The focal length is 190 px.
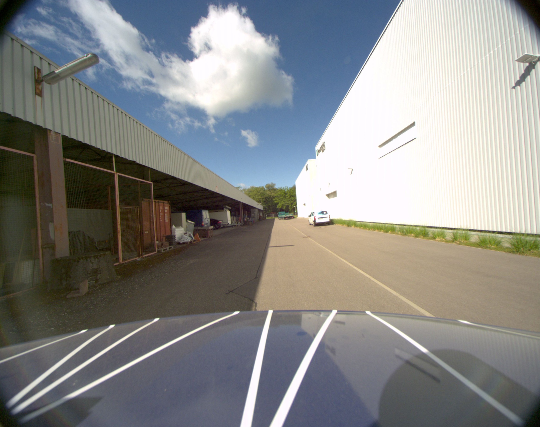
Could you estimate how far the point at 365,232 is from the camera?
13462 millimetres

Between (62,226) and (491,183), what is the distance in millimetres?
14665

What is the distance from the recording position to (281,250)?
29.3 ft

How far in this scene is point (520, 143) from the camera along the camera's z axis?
22.1 ft

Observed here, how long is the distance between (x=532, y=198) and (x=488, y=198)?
1.37m

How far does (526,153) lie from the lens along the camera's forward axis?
6.58 meters

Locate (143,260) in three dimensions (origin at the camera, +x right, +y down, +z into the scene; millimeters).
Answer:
(-5188, 1809, 7735)

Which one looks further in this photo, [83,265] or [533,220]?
[533,220]

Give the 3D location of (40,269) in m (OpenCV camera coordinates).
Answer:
(-5.52, 1.30, 4.54)

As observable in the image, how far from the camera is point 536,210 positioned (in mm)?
6443

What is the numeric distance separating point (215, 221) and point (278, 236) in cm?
1118

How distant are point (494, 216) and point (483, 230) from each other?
796 millimetres

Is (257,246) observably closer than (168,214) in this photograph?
Yes

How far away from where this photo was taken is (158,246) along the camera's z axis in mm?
9303

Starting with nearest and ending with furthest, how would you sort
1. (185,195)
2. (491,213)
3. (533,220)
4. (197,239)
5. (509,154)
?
(533,220) < (509,154) < (491,213) < (197,239) < (185,195)

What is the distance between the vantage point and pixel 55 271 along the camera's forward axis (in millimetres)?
4315

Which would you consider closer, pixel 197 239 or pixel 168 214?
pixel 168 214

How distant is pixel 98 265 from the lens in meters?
4.62

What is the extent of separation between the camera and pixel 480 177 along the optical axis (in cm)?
811

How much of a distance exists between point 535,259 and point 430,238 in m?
3.43

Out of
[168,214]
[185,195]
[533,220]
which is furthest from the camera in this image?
[185,195]

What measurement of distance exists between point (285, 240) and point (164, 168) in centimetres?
801

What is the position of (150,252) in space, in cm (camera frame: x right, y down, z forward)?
(-546, 168, 861)
